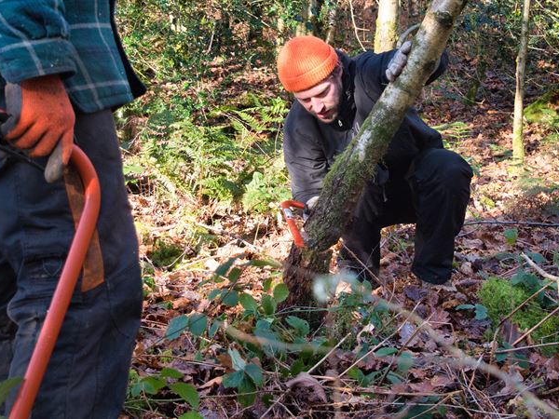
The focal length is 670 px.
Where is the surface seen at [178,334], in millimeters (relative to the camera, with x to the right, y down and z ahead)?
(-430, 534, 2848)

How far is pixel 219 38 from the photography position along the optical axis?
9372mm

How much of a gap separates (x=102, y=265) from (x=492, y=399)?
1719mm

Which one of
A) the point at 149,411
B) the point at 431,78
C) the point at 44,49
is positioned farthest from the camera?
the point at 431,78

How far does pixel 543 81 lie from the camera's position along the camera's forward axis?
14.7 m

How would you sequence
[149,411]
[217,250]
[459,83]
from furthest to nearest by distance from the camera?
[459,83] → [217,250] → [149,411]

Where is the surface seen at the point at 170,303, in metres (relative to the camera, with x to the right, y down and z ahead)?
(-0.64, 0.56, 3.97)

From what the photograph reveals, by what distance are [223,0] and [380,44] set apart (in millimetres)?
2638

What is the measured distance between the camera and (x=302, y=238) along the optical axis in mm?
3399

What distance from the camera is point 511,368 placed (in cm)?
288

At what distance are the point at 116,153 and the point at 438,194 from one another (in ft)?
8.52

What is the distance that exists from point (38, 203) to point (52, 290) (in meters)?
0.26

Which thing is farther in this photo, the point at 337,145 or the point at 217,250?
the point at 217,250

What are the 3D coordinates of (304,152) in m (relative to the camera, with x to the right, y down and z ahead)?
(0.17, -0.39, 4.56)

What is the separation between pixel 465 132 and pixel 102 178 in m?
10.6

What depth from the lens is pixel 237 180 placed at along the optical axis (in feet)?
22.3

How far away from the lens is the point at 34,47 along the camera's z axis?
1.81 m

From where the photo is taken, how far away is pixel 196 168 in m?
6.58

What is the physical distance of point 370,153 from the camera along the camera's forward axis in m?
3.34

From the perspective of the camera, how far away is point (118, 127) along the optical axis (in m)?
8.55

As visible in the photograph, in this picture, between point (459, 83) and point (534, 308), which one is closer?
point (534, 308)

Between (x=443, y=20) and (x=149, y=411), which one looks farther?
(x=443, y=20)

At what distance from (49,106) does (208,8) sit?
7.57 metres
